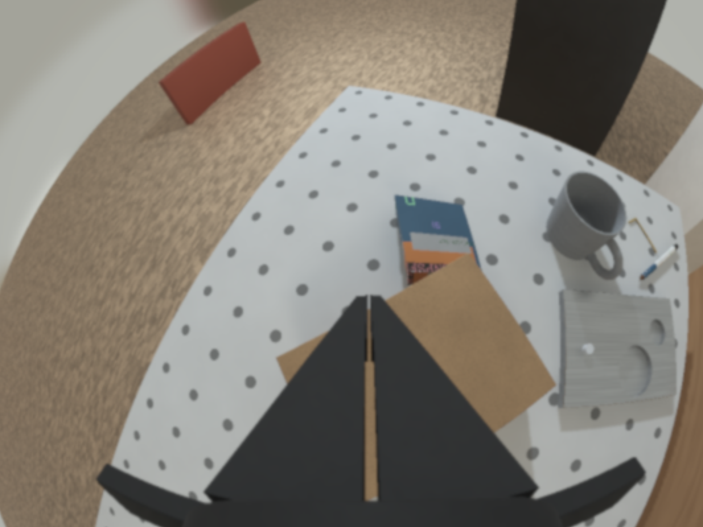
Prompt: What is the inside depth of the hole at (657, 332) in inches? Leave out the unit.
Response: 0.2

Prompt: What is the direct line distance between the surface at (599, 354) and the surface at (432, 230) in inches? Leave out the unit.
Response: 7.9

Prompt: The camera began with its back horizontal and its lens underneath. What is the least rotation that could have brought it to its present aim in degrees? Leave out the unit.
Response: 27

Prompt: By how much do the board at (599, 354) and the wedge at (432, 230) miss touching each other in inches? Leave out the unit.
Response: 3.2

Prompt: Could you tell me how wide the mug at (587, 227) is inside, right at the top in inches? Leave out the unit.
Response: 2.7

